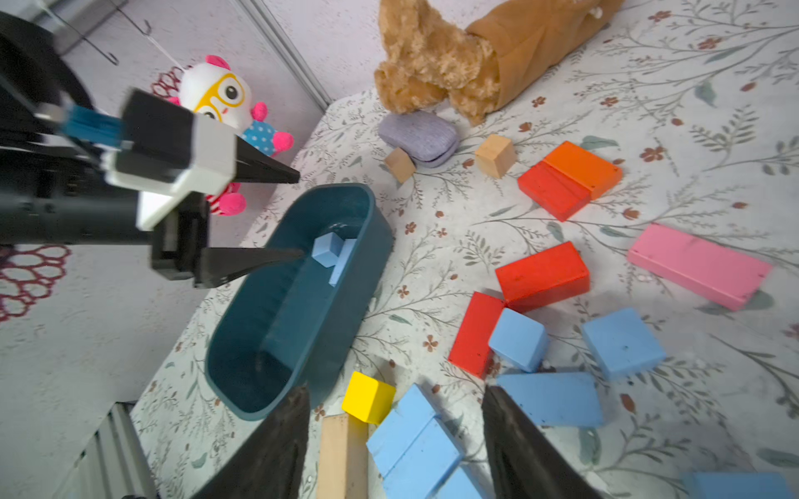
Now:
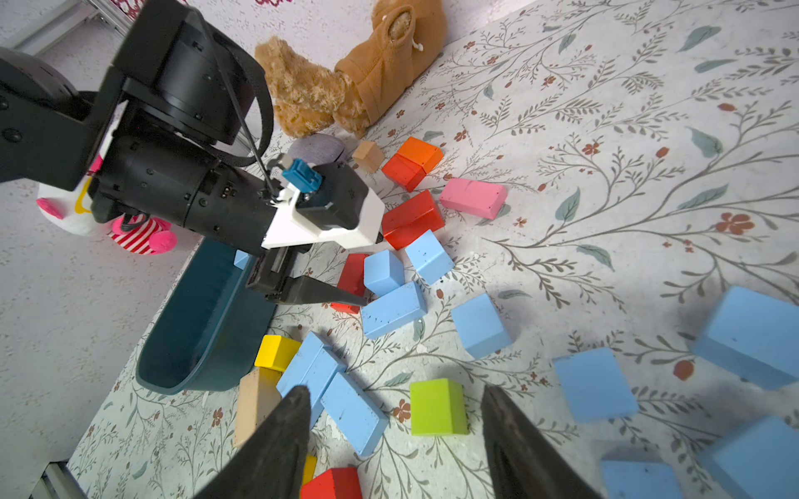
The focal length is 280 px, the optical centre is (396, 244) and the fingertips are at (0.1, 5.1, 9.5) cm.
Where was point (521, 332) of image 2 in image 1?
out of view
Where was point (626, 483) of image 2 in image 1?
out of view
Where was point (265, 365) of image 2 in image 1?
[357, 416]
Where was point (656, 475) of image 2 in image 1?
out of view
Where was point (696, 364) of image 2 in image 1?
out of view
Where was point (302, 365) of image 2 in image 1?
[401, 429]
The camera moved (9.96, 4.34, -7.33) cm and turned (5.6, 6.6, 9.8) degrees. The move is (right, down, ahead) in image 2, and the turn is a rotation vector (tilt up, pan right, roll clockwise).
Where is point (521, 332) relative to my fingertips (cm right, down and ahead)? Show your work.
Same point in image 1: out of view, so can't triangulate
Depth by eye ≈ 20.6 cm
Right of the camera ≈ 9.2 cm
Down from the camera ≈ 6.1 cm
Offset = (right, down, depth) − fingertips = (9.2, 6.1, 20.6) − (0.1, 5.1, 9.5) = (9.1, 1.0, 11.1) cm
If I closed now, would that point be between the fingertips? no
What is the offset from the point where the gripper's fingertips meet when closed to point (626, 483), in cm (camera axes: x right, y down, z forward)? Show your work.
Same point in image 1: out of view, so can't triangulate
Depth by eye ≈ 13.8 cm
Right of the camera ≈ 11.4 cm
Down from the camera ≈ 11.1 cm
Offset = (right, down, depth) − fingertips = (11.4, 11.1, 13.8) − (0.1, 5.1, 9.5) = (11.3, 6.0, 4.3) cm
If I closed now, would that point be between the fingertips? no
